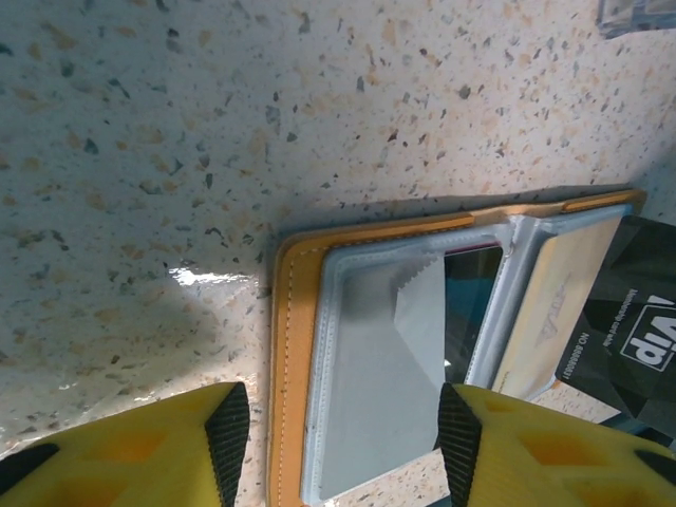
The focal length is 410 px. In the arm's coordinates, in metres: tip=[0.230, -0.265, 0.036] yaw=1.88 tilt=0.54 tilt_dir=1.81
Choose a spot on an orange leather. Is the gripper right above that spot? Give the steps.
Orange leather: pixel (301, 254)
Where the gripper would land: (312, 361)
Offset right in the image ≈ 0.000 m
Offset up in the image ≈ 0.030 m
Image right, in the arm's axes = (cos(yaw), sin(yaw)) = (cos(1.88), sin(1.88)) = (-0.304, 0.953)
Image up, in the arm's axes = (-sin(yaw), cos(yaw)) = (-0.953, -0.304)
Move = offset right × image right + offset up × image up = 0.000 × (-0.304, 0.953) + 0.030 × (-0.953, -0.304) = (-0.029, -0.009) m
New position = tip + move = (0.230, -0.265) + (-0.029, -0.009) = (0.201, -0.274) m
Distance to move = √((-0.029)² + (-0.009)²) = 0.030 m
Lined up (within 0.02 m)? 0.030 ≥ 0.02, so no
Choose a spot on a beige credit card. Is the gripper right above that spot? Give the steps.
Beige credit card: pixel (571, 258)
Where the gripper would land: (312, 361)
Offset right in the image ≈ 0.100 m
Offset up in the image ≈ 0.004 m
Image right, in the arm's axes = (cos(yaw), sin(yaw)) = (cos(1.88), sin(1.88)) = (-0.304, 0.953)
Image up, in the arm's axes = (-sin(yaw), cos(yaw)) = (-0.953, -0.304)
Move = offset right × image right + offset up × image up = 0.100 × (-0.304, 0.953) + 0.004 × (-0.953, -0.304) = (-0.034, 0.094) m
New position = tip + move = (0.230, -0.265) + (-0.034, 0.094) = (0.196, -0.171) m
Distance to move = √((-0.034)² + 0.094²) = 0.100 m
Lined up (within 0.02 m)? 0.100 ≥ 0.02, so no
